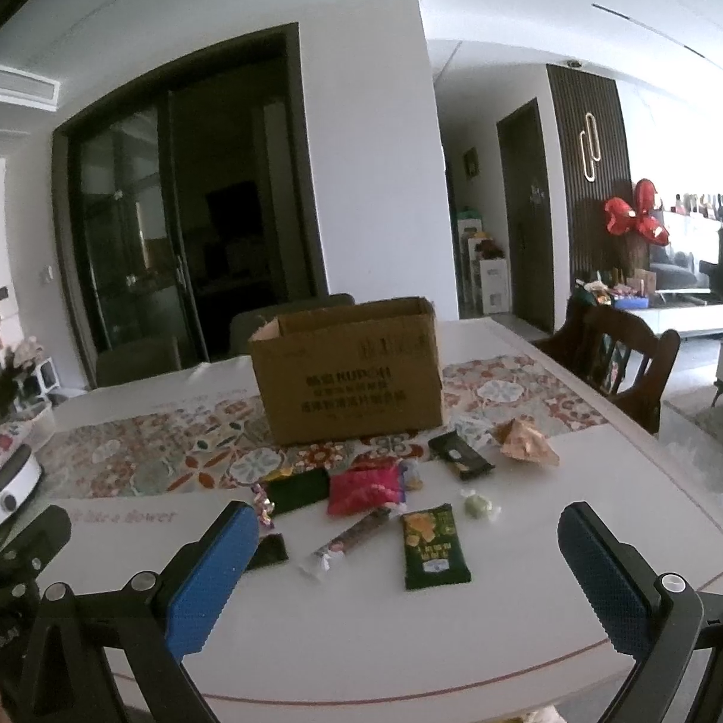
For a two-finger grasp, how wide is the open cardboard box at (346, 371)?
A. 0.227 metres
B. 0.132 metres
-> A
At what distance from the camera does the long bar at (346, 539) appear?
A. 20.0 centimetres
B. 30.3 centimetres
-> B
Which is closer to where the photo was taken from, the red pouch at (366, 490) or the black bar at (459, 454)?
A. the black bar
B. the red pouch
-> B
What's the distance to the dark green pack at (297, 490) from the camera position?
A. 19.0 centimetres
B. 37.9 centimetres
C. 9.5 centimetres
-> B
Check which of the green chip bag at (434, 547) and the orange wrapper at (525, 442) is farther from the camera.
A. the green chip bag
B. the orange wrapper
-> B
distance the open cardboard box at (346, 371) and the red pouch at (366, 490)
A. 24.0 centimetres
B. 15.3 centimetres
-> B
